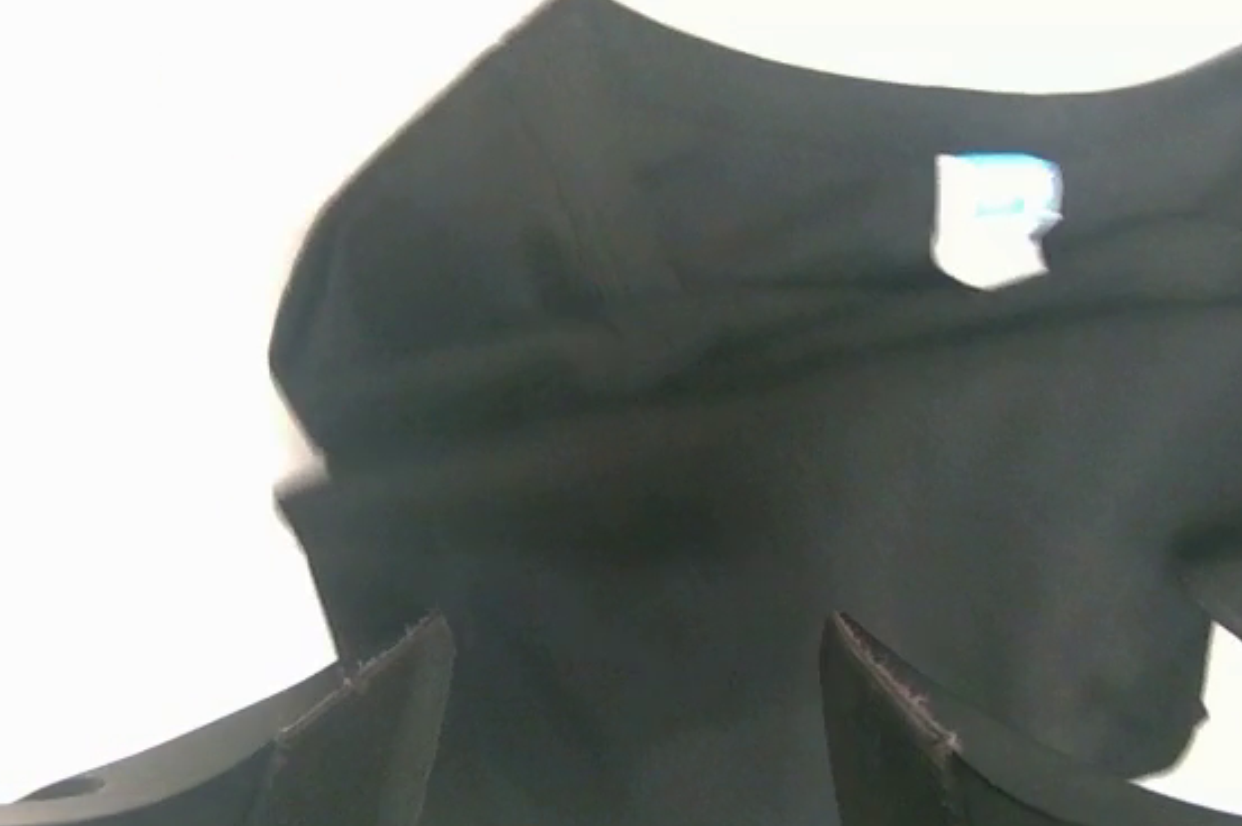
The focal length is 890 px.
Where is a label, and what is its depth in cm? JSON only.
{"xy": [996, 203], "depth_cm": 19.2}
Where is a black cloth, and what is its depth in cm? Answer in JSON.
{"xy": [643, 382], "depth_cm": 17.2}
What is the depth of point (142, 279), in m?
0.134
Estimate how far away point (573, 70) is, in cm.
14.5
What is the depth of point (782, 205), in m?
0.170
